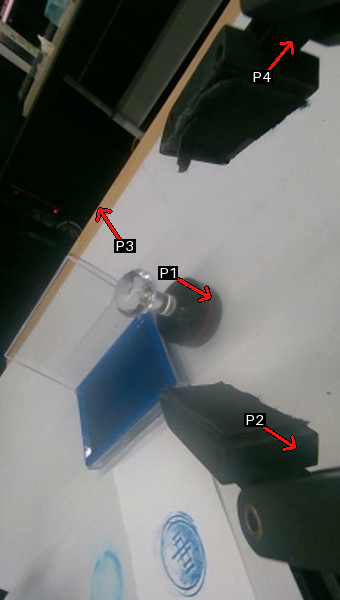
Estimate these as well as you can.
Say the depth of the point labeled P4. approximately 0.067 m
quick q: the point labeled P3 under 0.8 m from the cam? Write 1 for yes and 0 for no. 1
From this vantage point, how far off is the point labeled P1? approximately 0.237 m
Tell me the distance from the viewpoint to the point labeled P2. approximately 0.069 m
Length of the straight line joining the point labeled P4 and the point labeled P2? approximately 0.086 m
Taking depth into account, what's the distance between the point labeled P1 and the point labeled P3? approximately 0.380 m
